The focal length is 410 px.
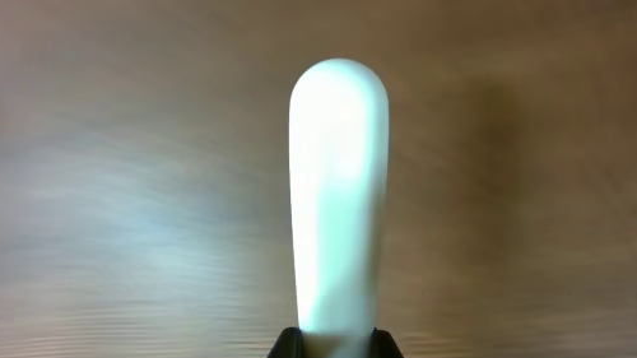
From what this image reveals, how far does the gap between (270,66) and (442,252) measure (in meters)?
0.08

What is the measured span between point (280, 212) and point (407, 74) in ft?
0.19

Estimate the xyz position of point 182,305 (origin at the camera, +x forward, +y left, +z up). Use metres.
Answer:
(0.147, 0.048, -0.045)

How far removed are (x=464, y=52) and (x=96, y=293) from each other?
15.7 centimetres

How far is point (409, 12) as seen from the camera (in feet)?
0.42

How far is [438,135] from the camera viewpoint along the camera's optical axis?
0.397ft

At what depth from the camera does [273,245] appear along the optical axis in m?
0.14

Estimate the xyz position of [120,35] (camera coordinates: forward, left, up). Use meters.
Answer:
(0.164, 0.076, 0.055)

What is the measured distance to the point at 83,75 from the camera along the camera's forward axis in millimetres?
169

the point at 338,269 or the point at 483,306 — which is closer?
the point at 338,269

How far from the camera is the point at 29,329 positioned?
0.17 meters

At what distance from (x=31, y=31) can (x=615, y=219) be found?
8.87 inches

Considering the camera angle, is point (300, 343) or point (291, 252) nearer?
point (300, 343)

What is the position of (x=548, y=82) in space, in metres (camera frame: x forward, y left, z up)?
(0.112, -0.064, 0.027)

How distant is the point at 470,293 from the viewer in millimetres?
115

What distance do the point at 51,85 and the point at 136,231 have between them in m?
0.07

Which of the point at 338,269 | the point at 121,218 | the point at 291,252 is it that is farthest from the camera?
the point at 121,218

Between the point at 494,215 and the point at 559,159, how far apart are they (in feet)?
0.07

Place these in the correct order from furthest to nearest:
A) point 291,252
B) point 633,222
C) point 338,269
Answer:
point 291,252 > point 633,222 > point 338,269

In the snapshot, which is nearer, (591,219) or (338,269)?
(338,269)

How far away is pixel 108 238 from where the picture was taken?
0.16m

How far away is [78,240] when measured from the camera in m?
0.17

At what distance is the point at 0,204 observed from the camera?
18.1cm
